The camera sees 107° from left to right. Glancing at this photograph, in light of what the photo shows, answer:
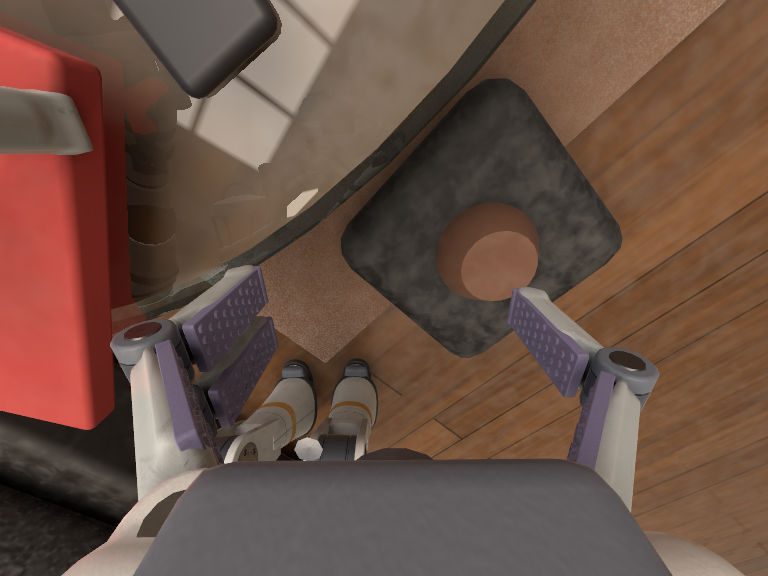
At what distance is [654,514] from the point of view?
1.122m

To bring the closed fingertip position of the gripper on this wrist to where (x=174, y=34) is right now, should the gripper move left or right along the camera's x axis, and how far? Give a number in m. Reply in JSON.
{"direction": "left", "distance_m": 0.082}

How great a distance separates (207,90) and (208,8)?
0.027 metres

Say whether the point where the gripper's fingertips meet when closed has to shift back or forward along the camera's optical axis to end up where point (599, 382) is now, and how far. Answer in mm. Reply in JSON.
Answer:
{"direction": "back", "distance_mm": 54}

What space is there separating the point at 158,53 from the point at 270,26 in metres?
0.046

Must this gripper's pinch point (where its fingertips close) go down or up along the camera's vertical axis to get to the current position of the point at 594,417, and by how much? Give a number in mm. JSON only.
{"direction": "down", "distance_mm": 20}

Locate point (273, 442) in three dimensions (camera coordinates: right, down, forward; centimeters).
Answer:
(-20.7, 29.0, 53.9)

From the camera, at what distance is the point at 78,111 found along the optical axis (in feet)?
0.390

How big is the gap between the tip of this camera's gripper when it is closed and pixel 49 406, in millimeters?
232

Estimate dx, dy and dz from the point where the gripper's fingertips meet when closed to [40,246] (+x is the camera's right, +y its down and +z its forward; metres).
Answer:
(-0.166, -0.030, 0.004)

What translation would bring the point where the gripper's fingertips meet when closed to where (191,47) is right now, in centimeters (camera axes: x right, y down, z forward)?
(-7.7, -10.4, -2.1)

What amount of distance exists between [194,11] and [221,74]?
0.063ft

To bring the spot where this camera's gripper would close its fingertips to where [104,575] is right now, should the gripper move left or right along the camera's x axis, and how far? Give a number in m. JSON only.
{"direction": "left", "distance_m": 0.033}

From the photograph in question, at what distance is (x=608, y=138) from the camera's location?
1.810 ft

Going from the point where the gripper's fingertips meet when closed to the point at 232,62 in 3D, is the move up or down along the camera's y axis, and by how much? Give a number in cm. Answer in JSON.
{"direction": "up", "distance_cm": 10.1}

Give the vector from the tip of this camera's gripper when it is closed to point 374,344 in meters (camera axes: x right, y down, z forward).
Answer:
(-0.028, 0.141, 0.637)

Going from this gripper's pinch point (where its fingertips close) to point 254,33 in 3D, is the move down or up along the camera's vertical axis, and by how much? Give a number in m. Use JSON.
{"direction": "up", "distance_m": 0.108}

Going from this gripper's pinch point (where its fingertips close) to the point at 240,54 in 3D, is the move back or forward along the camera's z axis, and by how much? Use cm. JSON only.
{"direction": "back", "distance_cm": 1.8}

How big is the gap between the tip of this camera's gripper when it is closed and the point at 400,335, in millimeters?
635

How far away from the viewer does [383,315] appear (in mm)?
729
